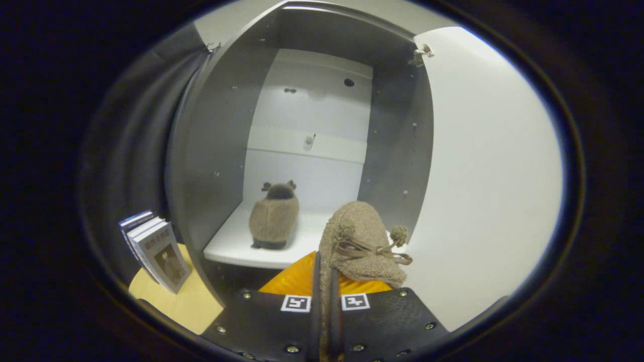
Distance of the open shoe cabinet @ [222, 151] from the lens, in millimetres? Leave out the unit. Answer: 225
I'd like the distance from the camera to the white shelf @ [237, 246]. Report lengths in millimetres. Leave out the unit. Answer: 186
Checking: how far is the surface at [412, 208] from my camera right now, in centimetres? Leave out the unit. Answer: 28
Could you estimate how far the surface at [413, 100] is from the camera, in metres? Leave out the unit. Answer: 0.27
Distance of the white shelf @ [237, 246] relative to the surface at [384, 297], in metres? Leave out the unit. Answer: 0.20
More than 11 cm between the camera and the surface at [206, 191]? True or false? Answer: True.
